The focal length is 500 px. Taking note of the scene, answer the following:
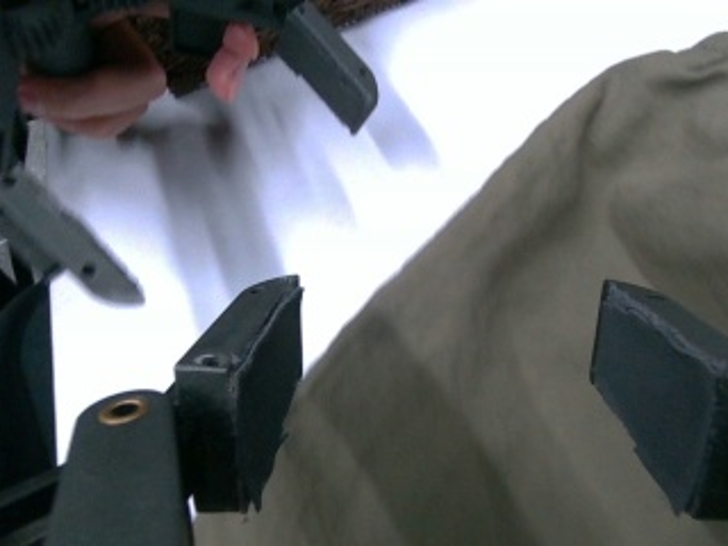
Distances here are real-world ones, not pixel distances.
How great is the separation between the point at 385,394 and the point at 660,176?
9.6 cm

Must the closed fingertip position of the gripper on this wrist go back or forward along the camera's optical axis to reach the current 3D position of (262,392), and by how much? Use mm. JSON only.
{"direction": "back", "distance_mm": 37}

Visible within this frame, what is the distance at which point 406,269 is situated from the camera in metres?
0.126

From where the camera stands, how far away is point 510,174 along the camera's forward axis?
0.138 meters

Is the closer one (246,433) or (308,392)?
(246,433)

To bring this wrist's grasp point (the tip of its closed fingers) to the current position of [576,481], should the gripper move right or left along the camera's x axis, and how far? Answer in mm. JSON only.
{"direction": "right", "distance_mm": 27}

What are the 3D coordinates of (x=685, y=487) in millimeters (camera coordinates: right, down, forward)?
(45, 30, 65)

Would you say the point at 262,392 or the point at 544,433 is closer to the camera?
the point at 262,392

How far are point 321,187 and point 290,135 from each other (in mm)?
39

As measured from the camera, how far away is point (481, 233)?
12.6 cm

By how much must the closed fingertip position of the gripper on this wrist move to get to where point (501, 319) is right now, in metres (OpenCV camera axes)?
(0.017, 0.005, 0.009)

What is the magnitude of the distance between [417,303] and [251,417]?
56mm

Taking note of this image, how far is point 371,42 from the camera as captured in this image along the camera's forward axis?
0.261 meters

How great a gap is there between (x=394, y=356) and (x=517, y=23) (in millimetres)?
212

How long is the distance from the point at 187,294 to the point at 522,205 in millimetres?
140

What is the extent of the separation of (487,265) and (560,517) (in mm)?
58

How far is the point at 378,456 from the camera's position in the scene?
10.0 cm

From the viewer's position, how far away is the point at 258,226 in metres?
0.216

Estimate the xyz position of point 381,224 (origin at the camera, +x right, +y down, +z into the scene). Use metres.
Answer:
(0.007, -0.020, 0.203)

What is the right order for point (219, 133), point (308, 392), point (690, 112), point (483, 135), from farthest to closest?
point (219, 133) > point (483, 135) > point (690, 112) > point (308, 392)

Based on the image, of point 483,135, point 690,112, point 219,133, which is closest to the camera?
point 690,112

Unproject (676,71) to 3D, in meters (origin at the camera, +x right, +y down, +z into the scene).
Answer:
(0.098, -0.063, 0.148)

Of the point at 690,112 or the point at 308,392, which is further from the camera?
the point at 690,112

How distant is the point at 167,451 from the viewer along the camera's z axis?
0.189 feet

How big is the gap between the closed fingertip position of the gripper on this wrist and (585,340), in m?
0.040

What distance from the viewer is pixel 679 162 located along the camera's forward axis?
13.1 cm

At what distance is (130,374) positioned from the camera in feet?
0.636
